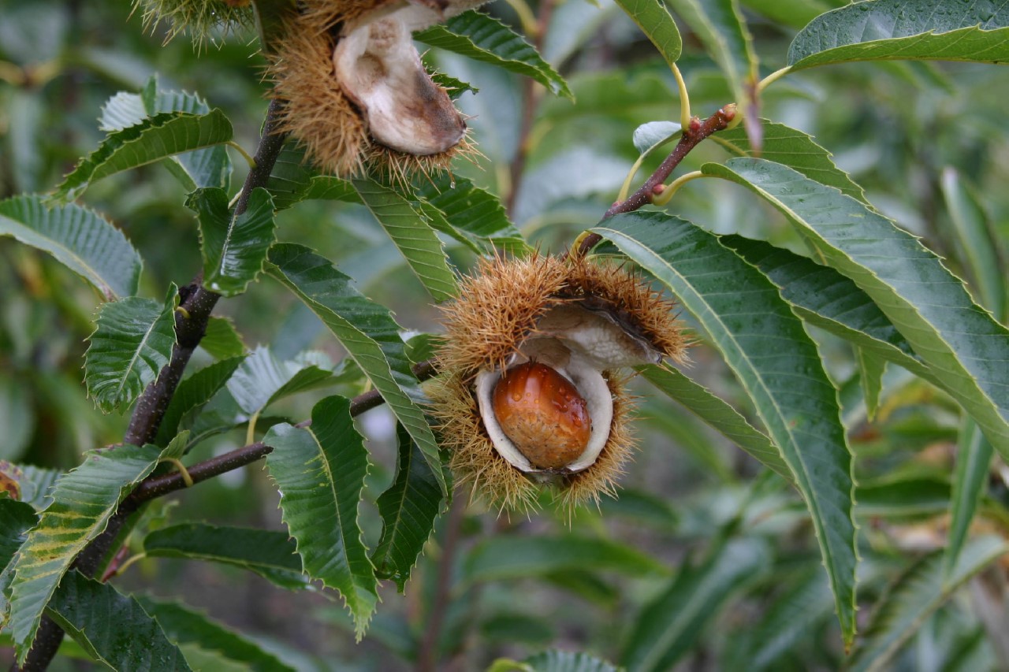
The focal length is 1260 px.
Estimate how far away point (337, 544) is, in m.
0.332
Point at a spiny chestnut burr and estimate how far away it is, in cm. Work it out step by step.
Pixel: (545, 376)
Edges: (486, 499), (599, 262)
Apparent size = sqrt((599 - 486)^2 + (499 - 262)^2) = 263 px
Actual size: about 7.4 cm
Distance from the camera = focal length * actual size / apparent size = 1260 * 7.4 / 263 = 35.5 cm
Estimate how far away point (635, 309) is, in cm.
35.4
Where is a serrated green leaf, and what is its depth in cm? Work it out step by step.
Pixel: (762, 370)
Edges: (659, 213), (853, 633)
Apparent size = sqrt((853 - 659)^2 + (633 - 213)^2) = 463 px
Actual size: about 11.2 cm
Distance from the camera = focal length * actual size / apparent size = 1260 * 11.2 / 463 = 30.5 cm
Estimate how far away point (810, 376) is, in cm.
30.3
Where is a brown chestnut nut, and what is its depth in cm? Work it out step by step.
Pixel: (542, 415)
Edges: (510, 369), (574, 460)
Apparent size = sqrt((574 - 510)^2 + (460 - 369)^2) = 111 px
Actual size: about 3.2 cm
Distance from the camera = focal length * actual size / apparent size = 1260 * 3.2 / 111 = 36.3 cm
